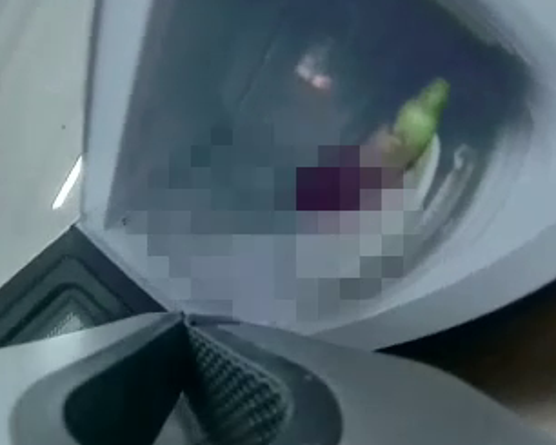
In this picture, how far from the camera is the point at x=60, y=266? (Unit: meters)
0.197 m.
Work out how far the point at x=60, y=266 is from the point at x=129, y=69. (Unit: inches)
7.7 in.
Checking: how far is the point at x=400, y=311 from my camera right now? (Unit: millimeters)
159 mm.
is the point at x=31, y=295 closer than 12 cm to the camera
No.
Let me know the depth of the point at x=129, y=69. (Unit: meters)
0.105 m.
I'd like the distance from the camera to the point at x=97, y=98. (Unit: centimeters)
12.1 cm.
